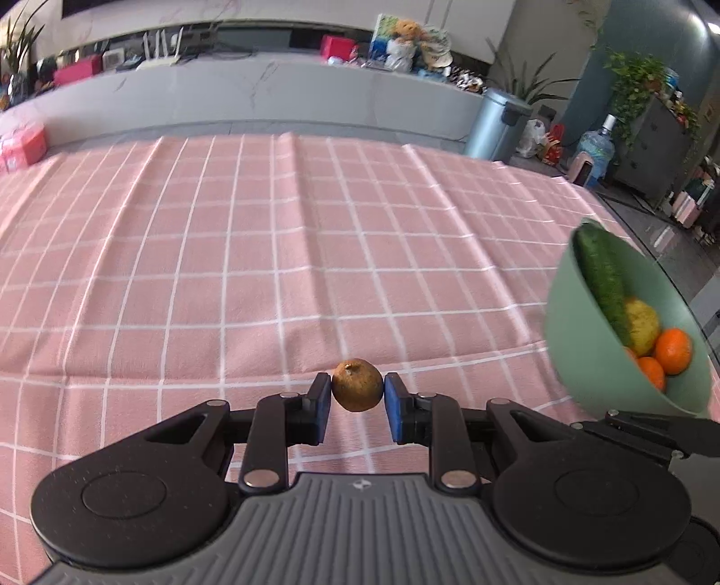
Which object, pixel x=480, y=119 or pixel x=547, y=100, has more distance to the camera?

Pixel x=547, y=100, it's more distant.

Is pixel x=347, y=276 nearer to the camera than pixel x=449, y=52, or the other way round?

Looks like pixel x=347, y=276.

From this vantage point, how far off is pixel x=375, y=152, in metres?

The camera is 0.41 metres from pixel x=375, y=152.

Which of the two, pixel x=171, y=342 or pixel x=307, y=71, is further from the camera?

Pixel x=307, y=71 is farther.

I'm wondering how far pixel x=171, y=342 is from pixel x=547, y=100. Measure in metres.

Just about 2.59 metres.

